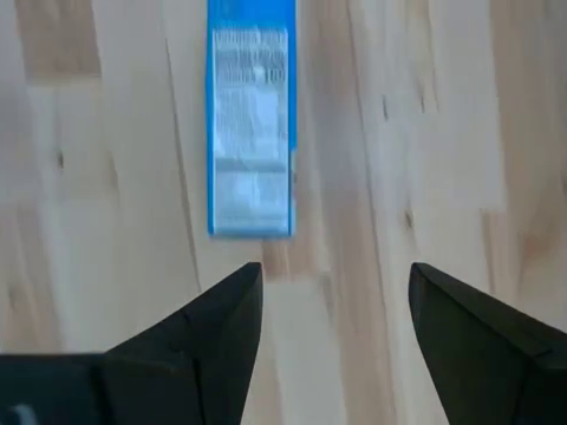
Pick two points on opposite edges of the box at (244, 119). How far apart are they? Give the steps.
Real span ≈ 4.4 cm
Edges: (207, 119), (295, 119)
Span in the image = 295 - 207 = 88 px
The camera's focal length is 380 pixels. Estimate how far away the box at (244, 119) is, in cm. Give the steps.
Distance from the camera = focal length * real span / span in the image = 380 * 4.4 / 88 = 19.0 cm
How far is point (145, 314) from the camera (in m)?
0.256
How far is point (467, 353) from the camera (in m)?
0.075
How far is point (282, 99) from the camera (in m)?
0.189
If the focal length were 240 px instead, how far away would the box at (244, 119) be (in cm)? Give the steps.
Distance from the camera = focal length * real span / span in the image = 240 * 4.4 / 88 = 12.0 cm
